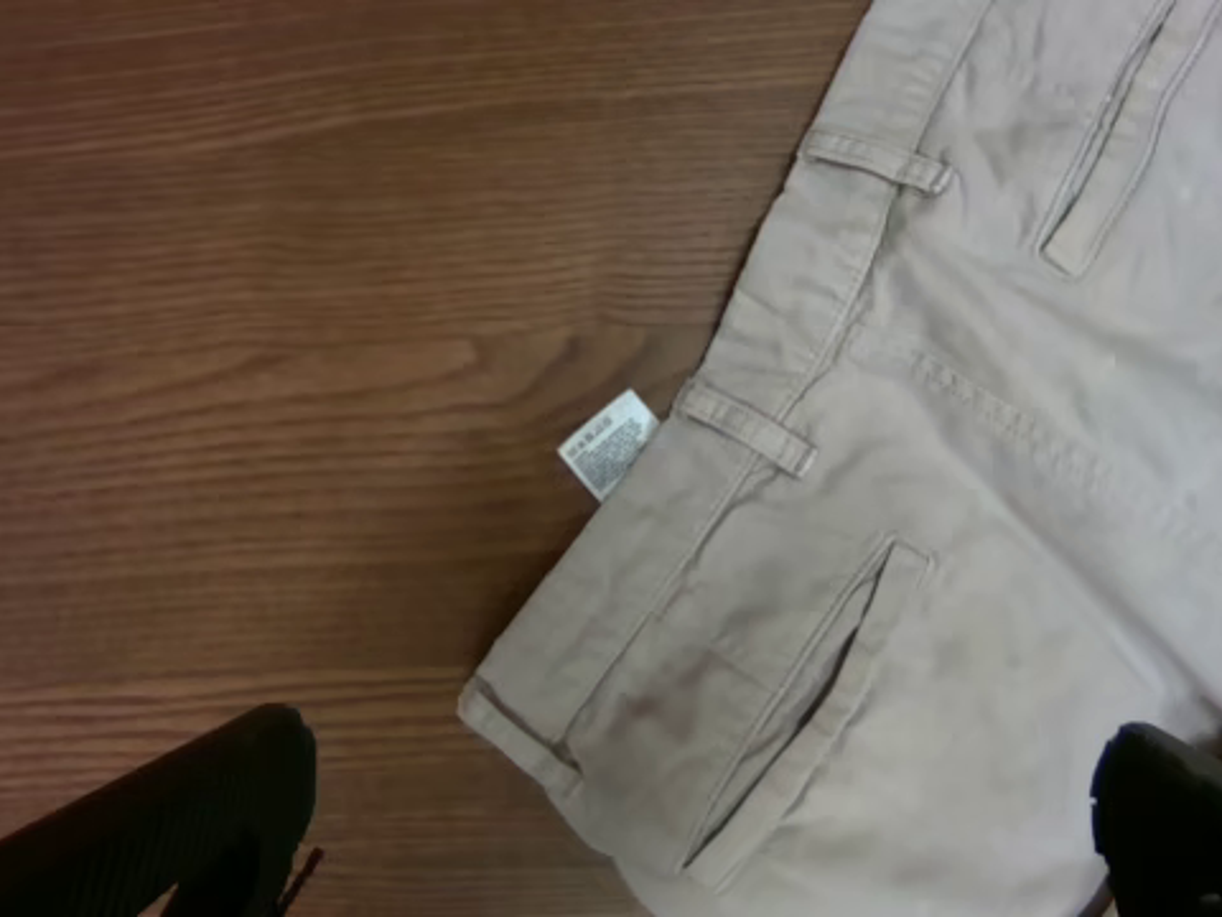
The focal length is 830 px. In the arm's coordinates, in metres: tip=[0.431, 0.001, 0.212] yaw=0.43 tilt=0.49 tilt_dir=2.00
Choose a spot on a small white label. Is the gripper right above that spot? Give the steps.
Small white label: pixel (602, 447)
Going straight down, the gripper lands at: (709, 567)
Gap right in the picture: about -0.041 m
Gap up in the picture: about 0.045 m
Picture right, in the arm's axes = (cos(yaw), sin(yaw)) = (cos(0.43), sin(0.43)) = (0.909, 0.417)
Picture up, in the arm's axes = (-sin(yaw), cos(yaw)) = (-0.417, 0.909)
Move = gap right * picture right + gap up * picture up = -0.041 * (0.909, 0.417) + 0.045 * (-0.417, 0.909) = (-0.056, 0.024) m
Goal = tip + move = (0.431, 0.001) + (-0.056, 0.024) = (0.375, 0.025) m
Length of the move = sqrt((-0.056)^2 + 0.024^2) = 0.061 m
Lined up (within 0.02 m)? 0.061 >= 0.02, so no
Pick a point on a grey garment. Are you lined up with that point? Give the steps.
Grey garment: pixel (1073, 482)
Going straight down, the gripper lands at: (709, 567)
Gap right in the picture: about 0.137 m
Gap up in the picture: about 0.033 m
Picture right, in the arm's axes = (cos(yaw), sin(yaw)) = (cos(0.43), sin(0.43)) = (0.909, 0.417)
Picture up, in the arm's axes = (-sin(yaw), cos(yaw)) = (-0.417, 0.909)
Move = gap right * picture right + gap up * picture up = 0.137 * (0.909, 0.417) + 0.033 * (-0.417, 0.909) = (0.111, 0.087) m
Goal = tip + move = (0.431, 0.001) + (0.111, 0.087) = (0.542, 0.088) m
Length of the move = sqrt(0.111^2 + 0.087^2) = 0.141 m
Lined up (within 0.02 m)? 0.141 >= 0.02, so no
